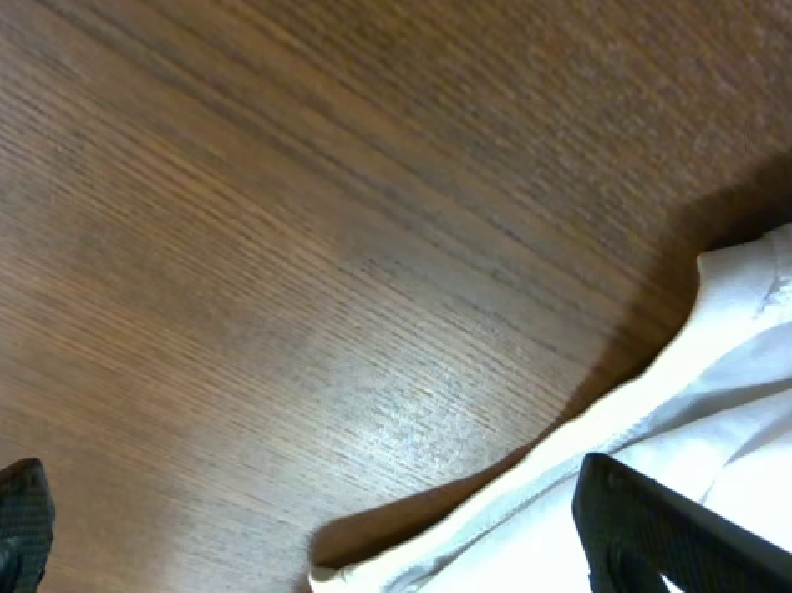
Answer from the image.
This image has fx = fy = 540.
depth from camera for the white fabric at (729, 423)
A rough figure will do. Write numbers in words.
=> Sixteen centimetres
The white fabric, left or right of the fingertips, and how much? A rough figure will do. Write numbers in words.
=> Twelve centimetres right
